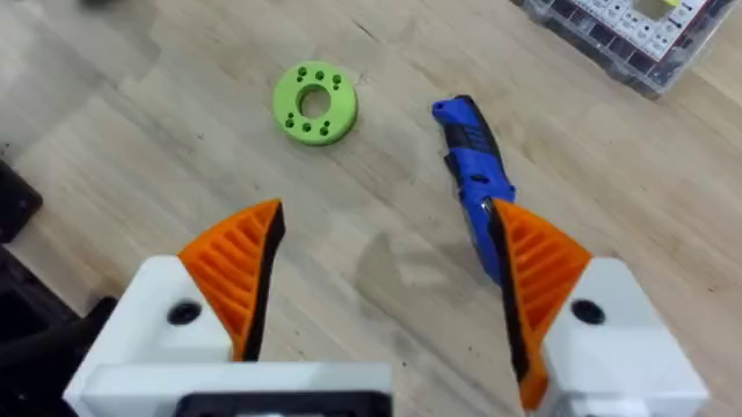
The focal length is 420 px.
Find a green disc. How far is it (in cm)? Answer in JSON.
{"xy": [320, 131], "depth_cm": 45.4}
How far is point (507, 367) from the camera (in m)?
0.444
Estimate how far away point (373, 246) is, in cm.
46.0
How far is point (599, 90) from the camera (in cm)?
45.7
